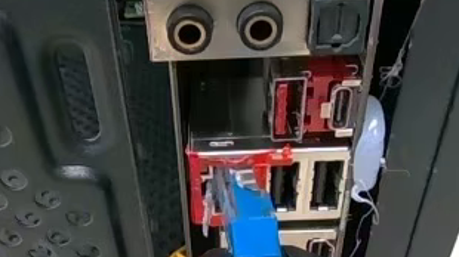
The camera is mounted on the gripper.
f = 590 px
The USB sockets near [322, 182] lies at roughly 12 centimeters from the camera.
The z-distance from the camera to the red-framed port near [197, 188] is 12 centimeters.
